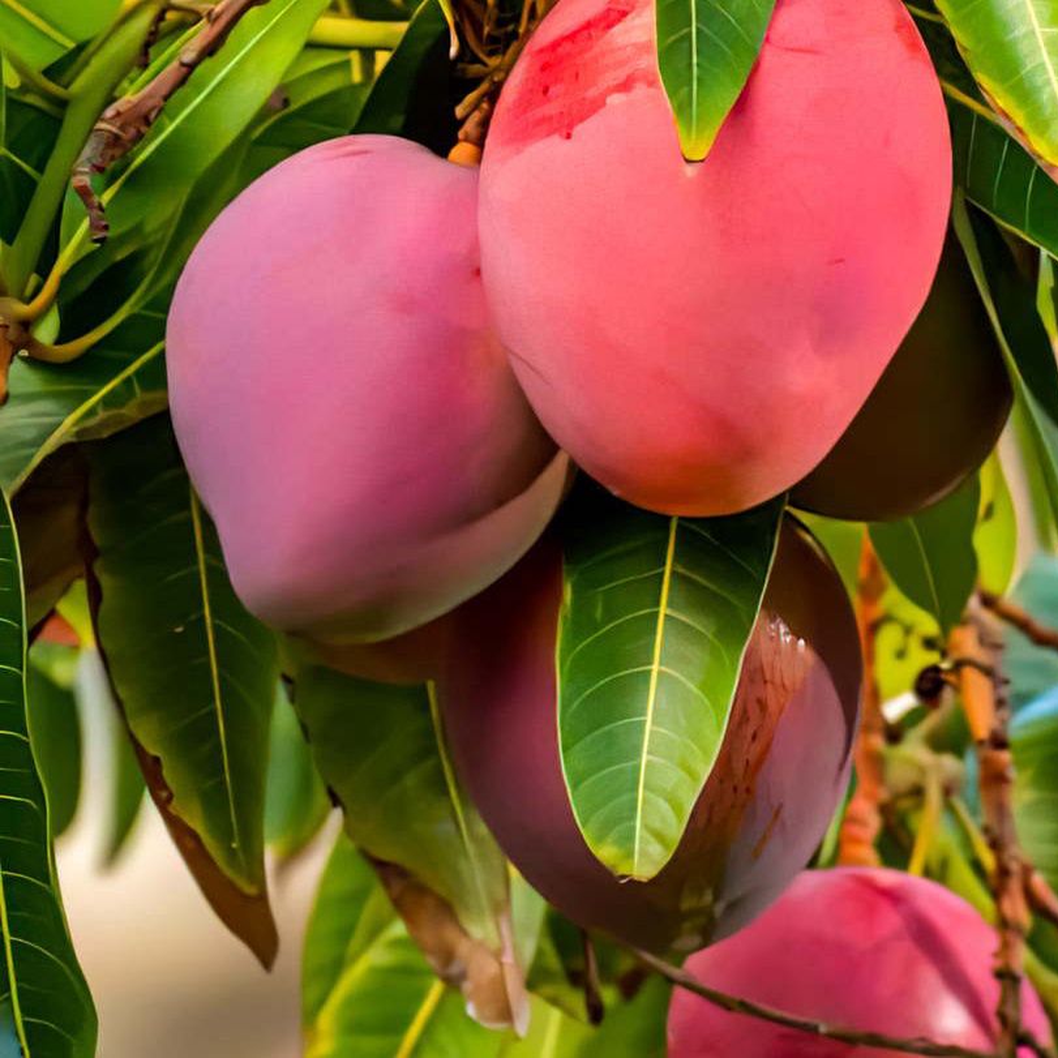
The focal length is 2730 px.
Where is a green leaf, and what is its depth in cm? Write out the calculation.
Position in the image: (185, 664)
Edge pixels: (124, 432), (260, 958)
Span in the image = √((260 - 124)² + (958 - 432)²) = 543 px
True span ≈ 13.4 cm
Distance = focal length × true span / span in the image = 2730 × 13.4 / 543 = 67.4 cm
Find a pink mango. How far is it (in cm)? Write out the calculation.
Position in the image: (352, 398)
Edge pixels: (320, 146), (390, 634)
Span in the image = √((390 - 320)² + (634 - 146)²) = 493 px
True span ≈ 10.6 cm
Distance = focal length × true span / span in the image = 2730 × 10.6 / 493 = 58.7 cm
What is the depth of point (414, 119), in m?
0.650
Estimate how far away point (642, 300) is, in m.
0.550
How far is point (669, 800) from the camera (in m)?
0.575
